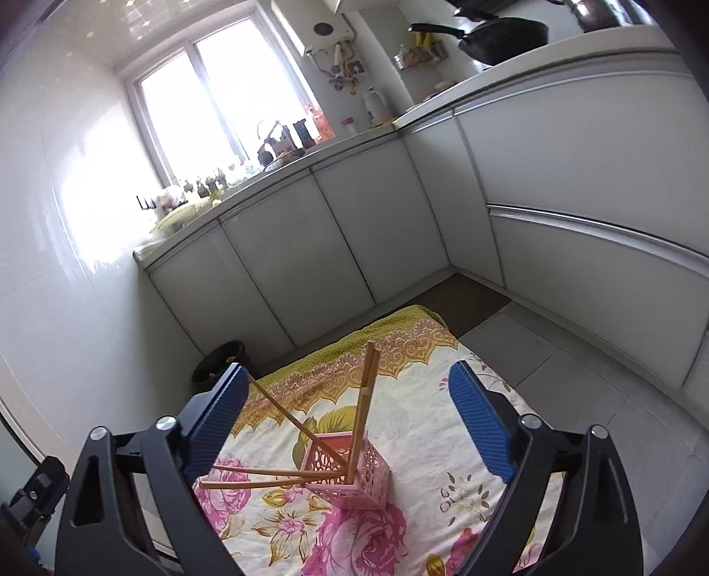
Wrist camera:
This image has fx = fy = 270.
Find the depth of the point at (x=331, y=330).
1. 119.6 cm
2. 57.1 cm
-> 1
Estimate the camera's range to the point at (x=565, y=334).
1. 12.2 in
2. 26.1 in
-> 2
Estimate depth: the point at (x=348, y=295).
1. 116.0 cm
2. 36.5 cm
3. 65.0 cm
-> 1
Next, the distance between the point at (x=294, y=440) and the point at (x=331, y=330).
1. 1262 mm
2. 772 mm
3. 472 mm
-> 2
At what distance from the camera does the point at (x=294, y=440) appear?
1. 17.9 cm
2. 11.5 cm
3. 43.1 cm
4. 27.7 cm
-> 3
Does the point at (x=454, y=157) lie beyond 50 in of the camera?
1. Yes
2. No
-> 2
